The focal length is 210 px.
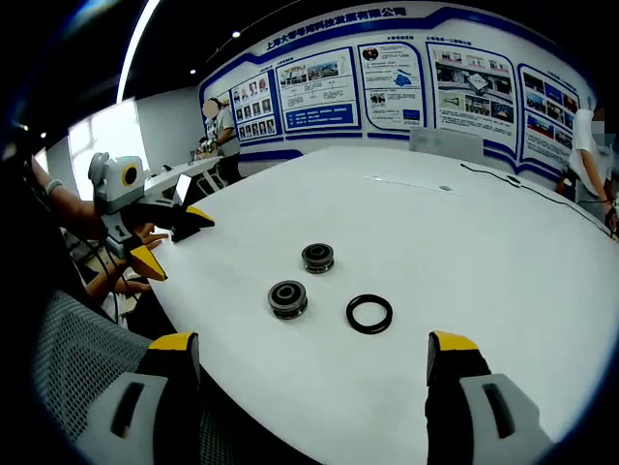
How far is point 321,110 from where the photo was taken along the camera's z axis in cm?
222.6

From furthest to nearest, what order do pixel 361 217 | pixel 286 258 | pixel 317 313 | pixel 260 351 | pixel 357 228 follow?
pixel 361 217 > pixel 357 228 > pixel 286 258 > pixel 317 313 > pixel 260 351

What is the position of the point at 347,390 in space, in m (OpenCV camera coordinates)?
(0.028, 0.122, 0.131)

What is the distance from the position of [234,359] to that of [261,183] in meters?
0.580

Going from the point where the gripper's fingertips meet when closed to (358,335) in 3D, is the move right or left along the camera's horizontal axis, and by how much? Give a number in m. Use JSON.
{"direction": "right", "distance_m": 0.039}

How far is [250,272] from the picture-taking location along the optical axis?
275mm

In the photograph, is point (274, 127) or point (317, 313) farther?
point (274, 127)

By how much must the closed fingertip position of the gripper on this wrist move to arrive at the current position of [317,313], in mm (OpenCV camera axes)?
(0, 16, 81)

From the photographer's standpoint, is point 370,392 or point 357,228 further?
point 357,228

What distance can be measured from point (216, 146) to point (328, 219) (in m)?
2.235

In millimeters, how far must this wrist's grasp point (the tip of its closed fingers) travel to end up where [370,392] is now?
75

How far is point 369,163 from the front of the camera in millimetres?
749

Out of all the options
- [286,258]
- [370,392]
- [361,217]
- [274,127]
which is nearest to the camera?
[370,392]

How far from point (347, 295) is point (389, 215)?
0.690 ft

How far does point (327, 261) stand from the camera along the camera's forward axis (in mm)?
254

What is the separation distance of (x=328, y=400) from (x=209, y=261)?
10.85 inches

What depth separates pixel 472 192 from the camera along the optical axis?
0.439 metres

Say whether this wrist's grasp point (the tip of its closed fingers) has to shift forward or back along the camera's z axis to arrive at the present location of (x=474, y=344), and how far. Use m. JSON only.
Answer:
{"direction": "back", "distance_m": 0.054}

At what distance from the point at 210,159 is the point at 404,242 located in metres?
2.217

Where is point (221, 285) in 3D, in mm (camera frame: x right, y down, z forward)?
(-125, 63, 257)

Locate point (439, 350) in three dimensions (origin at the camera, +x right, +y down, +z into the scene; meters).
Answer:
(0.063, 0.055, 0.077)

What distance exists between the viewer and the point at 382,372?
14.0 centimetres

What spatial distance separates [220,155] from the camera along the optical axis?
2.050 m

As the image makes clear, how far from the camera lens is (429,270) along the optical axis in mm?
233

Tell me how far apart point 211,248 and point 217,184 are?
2002 mm

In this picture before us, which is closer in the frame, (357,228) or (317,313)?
(317,313)

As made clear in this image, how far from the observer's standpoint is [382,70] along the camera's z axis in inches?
60.09
